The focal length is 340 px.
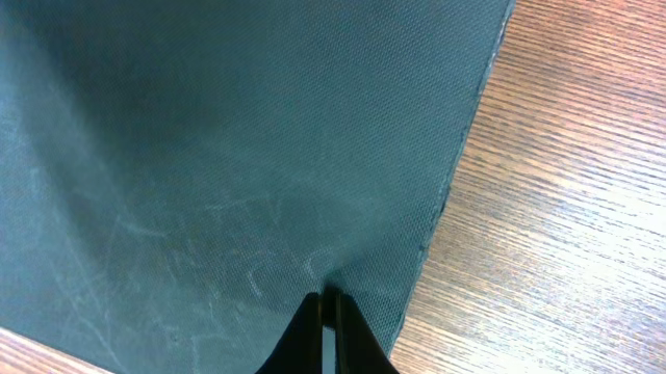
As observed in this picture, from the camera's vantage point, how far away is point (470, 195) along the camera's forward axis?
0.542ft

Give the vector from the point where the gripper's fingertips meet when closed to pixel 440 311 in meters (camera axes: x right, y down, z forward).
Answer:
(0.058, 0.030, 0.079)

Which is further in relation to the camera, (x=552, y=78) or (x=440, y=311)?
(x=440, y=311)

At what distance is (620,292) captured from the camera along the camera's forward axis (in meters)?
0.159

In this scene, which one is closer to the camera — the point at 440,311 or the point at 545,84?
the point at 545,84

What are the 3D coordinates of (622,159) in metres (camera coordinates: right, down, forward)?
(0.133, -0.012, 0.152)

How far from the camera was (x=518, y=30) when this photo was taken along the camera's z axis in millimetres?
153

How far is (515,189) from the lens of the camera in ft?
0.529

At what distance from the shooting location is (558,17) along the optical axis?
0.150 meters

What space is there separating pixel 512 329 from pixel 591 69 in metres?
0.129

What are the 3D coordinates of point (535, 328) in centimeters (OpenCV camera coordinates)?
(10.3, 7.2, 16.7)

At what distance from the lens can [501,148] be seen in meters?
0.160

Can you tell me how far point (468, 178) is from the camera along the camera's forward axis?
0.164 meters

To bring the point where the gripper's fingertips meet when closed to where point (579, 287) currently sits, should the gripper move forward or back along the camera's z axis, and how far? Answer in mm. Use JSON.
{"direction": "forward", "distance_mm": 67}

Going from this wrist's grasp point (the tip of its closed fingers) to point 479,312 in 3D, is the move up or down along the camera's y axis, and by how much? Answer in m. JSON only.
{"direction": "down", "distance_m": 0.029}

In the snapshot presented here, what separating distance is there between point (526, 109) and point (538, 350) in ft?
0.394

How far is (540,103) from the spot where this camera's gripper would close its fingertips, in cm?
13.6

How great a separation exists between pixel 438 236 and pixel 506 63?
3.46 inches

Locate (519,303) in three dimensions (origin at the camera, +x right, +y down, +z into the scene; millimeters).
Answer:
(95, 59, 167)

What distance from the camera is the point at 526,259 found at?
16.4 centimetres

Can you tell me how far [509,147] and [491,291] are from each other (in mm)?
72

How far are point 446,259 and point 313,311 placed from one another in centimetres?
11.0

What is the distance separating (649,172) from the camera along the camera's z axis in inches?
5.95

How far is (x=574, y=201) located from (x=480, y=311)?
2.76 inches
